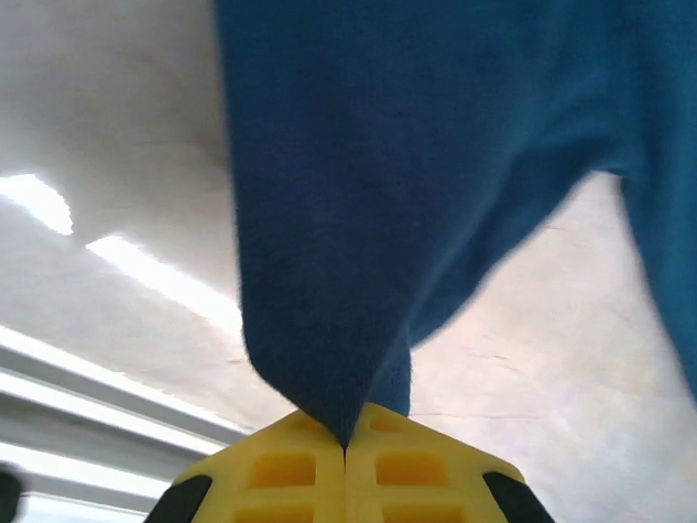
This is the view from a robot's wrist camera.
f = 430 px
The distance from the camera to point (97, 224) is 11.6 centimeters.
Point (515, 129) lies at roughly 14.9 centimeters from the camera.
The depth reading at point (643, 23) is 15.7 centimeters.
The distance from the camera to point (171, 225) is 12.4 centimeters.
